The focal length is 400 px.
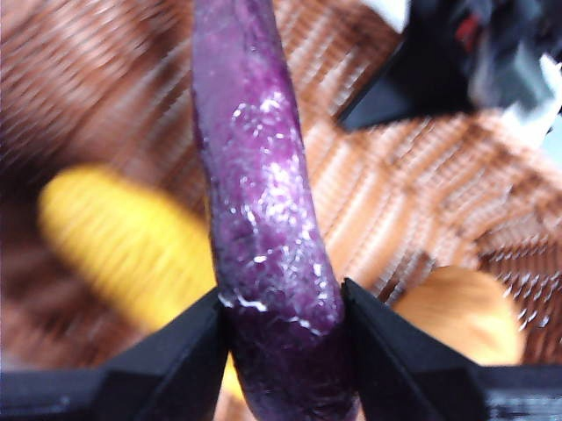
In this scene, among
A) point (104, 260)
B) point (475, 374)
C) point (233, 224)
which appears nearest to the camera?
point (475, 374)

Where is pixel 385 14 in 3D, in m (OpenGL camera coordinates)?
(0.054, 0.110, -0.225)

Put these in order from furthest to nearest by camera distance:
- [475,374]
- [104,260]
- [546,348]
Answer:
1. [546,348]
2. [104,260]
3. [475,374]

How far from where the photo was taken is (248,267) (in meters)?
0.10

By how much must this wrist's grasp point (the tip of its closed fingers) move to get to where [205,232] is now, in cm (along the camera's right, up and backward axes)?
(-4.4, 1.5, -8.4)

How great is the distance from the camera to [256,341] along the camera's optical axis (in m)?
0.10

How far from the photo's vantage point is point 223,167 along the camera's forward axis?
105mm

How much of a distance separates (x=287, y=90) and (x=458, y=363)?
7.9 cm

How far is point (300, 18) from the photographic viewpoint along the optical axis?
238mm

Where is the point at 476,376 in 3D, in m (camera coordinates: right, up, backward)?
(0.029, -0.025, -0.062)

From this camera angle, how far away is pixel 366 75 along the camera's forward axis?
0.798ft

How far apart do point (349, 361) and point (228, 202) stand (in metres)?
0.06

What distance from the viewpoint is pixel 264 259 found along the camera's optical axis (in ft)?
0.33

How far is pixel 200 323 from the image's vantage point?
10.0cm

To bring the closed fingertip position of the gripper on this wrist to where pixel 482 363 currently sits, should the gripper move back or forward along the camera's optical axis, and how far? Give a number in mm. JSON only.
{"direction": "forward", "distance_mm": 65}

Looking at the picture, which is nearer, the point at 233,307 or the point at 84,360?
the point at 233,307

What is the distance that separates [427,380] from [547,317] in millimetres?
211

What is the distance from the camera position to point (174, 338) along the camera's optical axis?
0.297ft

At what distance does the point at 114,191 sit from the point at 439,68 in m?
0.17

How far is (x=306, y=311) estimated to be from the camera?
0.337 feet

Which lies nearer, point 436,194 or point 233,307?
point 233,307

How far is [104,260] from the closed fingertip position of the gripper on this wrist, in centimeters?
10.7

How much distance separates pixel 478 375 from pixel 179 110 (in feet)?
0.70

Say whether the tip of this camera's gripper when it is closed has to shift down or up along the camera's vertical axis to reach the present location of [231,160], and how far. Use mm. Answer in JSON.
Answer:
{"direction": "up", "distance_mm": 40}

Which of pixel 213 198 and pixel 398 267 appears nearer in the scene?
pixel 213 198

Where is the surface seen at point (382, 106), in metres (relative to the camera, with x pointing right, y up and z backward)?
(0.051, 0.057, -0.216)

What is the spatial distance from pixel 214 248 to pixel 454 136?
189 mm
